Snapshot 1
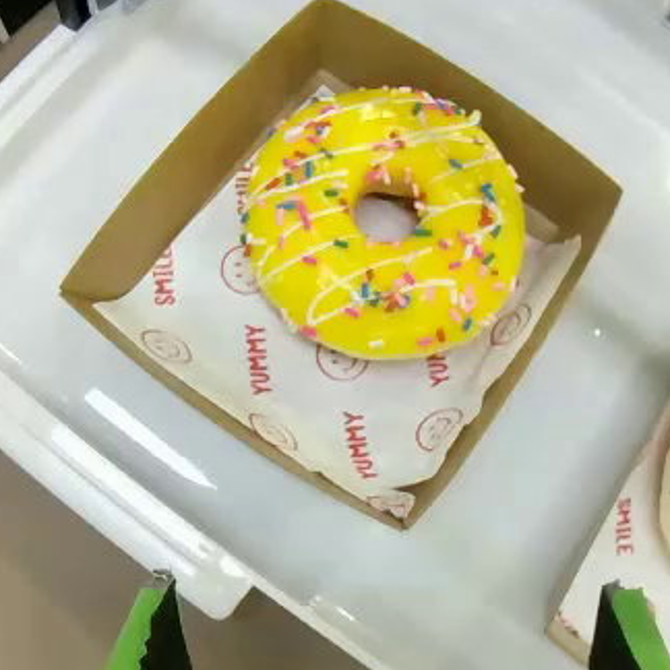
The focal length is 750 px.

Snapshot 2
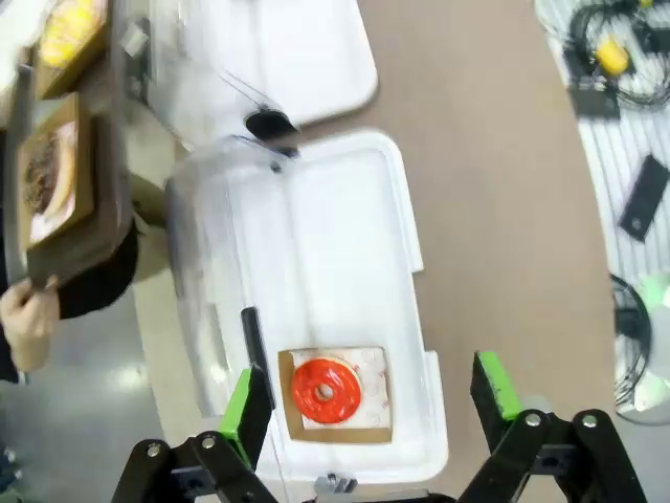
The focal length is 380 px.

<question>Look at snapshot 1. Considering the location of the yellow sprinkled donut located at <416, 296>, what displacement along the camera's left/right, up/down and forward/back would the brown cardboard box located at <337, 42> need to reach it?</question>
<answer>Right by 2.4 cm, down by 9.9 cm, back by 3.2 cm.</answer>
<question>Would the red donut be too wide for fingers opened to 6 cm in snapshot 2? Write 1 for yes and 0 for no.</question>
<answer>1</answer>
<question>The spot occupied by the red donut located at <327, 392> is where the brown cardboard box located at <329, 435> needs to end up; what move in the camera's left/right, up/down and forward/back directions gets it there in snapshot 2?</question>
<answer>Left by 0.3 cm, up by 6.4 cm, forward by 0.1 cm.</answer>
